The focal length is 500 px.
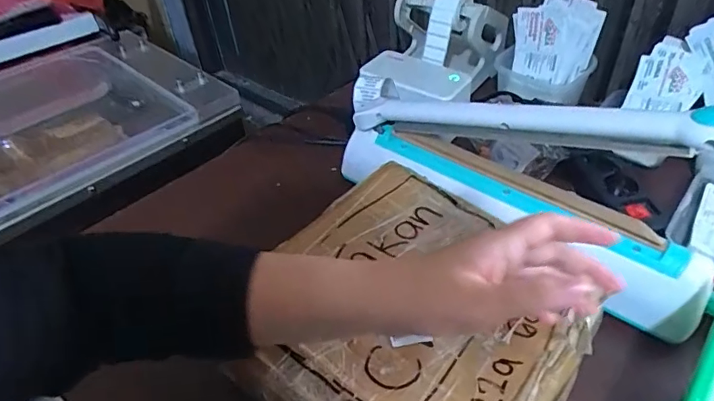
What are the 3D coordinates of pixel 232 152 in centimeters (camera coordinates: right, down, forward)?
(-17.7, -6.9, 72.5)

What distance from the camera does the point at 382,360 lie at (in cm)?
38.2

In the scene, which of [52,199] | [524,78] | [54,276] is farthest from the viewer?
[524,78]

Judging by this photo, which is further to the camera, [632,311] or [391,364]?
[632,311]

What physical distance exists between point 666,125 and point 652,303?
0.17 metres

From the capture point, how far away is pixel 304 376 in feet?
1.21

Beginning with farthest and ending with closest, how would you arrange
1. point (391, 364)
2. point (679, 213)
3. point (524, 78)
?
point (524, 78)
point (679, 213)
point (391, 364)

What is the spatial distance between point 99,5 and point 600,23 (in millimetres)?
939

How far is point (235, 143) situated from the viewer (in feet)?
2.42

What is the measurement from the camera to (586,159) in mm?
607

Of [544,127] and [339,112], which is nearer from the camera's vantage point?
[544,127]

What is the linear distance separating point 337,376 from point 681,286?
30.9 cm

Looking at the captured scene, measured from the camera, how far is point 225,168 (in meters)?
0.71

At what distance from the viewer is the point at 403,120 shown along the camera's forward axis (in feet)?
1.89

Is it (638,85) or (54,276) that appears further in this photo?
(638,85)

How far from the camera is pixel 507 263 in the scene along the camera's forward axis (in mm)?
296

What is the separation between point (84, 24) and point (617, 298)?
102.0 cm

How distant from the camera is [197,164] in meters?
0.71

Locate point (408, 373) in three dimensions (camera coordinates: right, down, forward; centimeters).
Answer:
(3.8, 12.8, 37.6)

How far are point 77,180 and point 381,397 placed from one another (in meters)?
0.49

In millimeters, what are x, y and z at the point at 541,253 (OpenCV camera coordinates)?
(116, 33, 313)

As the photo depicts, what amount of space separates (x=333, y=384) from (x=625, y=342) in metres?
0.30

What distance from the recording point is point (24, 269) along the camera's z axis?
31.1 cm
